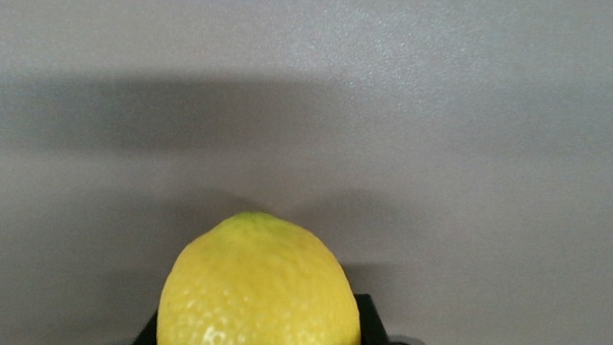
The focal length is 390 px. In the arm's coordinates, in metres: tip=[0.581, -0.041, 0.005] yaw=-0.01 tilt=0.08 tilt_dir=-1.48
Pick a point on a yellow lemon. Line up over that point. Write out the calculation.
Yellow lemon: at (259, 318)
Where the gripper would land: (269, 308)
Error right in the image ≈ 0.002 m
Error up in the image ≈ 0.035 m, after correcting for the viewing angle (in raw pixels, the point is below the landing spot)
Image right, in the arm's axes = (cos(yaw), sin(yaw)) = (cos(-0.01), sin(-0.01)) = (1.000, -0.010)
Image up, in the arm's axes = (-sin(yaw), cos(yaw)) = (0.010, 1.000)
Move = error right × image right + error up × image up = 0.002 × (1.000, -0.010) + 0.035 × (0.010, 1.000) = (0.002, 0.035) m
New position = tip + move = (0.581, -0.041) + (0.002, 0.035) = (0.583, -0.006) m
Length of the move = √(0.002² + 0.035²) = 0.035 m
Lined up already (within 0.02 m)? 0.035 ≥ 0.02, so no
